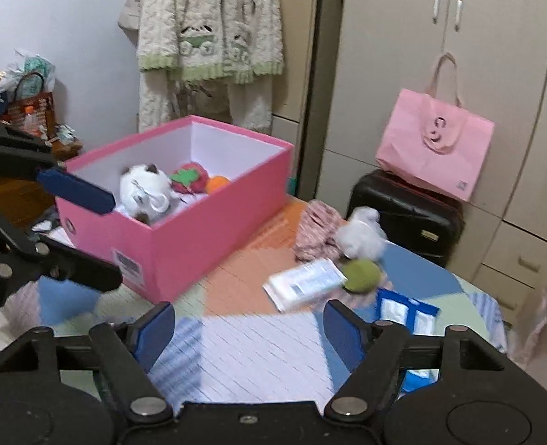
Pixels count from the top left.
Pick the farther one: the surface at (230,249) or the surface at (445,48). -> surface at (445,48)
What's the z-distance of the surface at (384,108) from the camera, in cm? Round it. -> 105
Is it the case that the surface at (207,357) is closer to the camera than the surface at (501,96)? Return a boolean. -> true
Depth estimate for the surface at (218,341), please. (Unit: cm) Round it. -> 33
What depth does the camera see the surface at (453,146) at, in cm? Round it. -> 87
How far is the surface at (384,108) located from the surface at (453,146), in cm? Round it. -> 28
